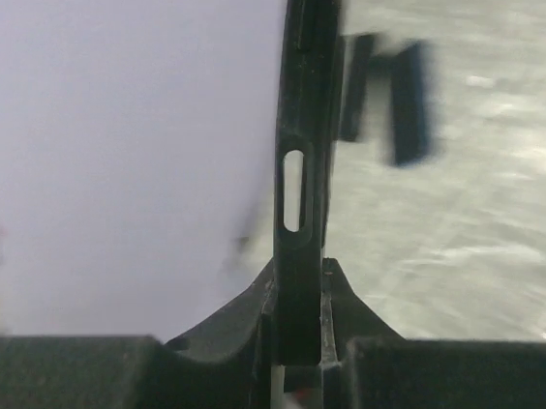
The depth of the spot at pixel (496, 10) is 39.2 cm.
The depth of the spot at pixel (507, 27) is 38.0 cm.
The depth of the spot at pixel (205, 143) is 73.1 cm.
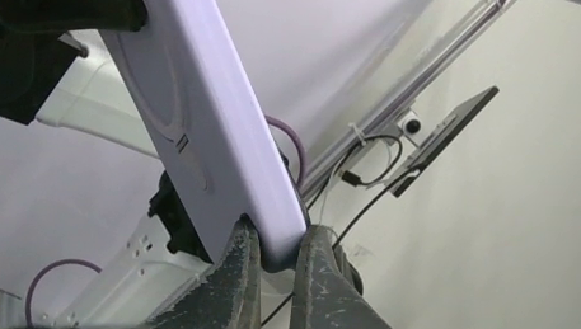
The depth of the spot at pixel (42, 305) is 85.8 cm.
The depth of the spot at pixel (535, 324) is 188.1 cm.
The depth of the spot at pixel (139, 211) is 83.5 cm.
